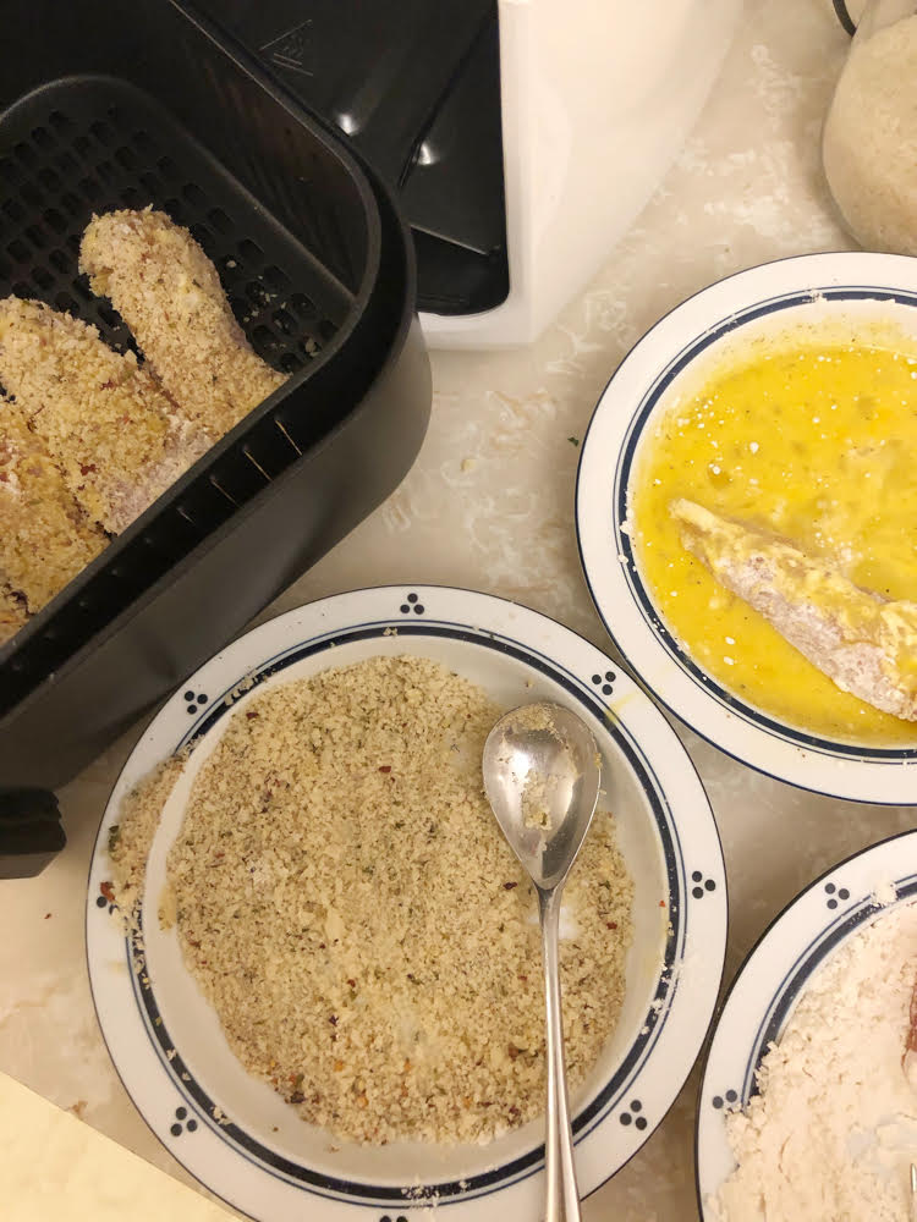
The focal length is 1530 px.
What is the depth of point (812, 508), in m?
0.565
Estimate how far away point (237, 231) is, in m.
0.553
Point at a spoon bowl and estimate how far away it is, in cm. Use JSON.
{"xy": [542, 787], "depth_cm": 53.3}
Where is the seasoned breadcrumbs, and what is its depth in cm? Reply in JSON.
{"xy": [380, 909], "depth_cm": 54.1}
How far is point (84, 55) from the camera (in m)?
0.543
